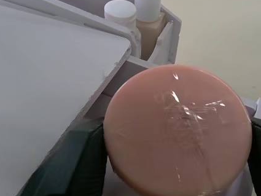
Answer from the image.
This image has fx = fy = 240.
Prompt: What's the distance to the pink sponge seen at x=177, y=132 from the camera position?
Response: 3 inches

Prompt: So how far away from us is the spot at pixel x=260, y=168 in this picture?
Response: 3 inches

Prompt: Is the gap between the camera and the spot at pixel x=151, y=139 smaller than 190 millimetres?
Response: yes

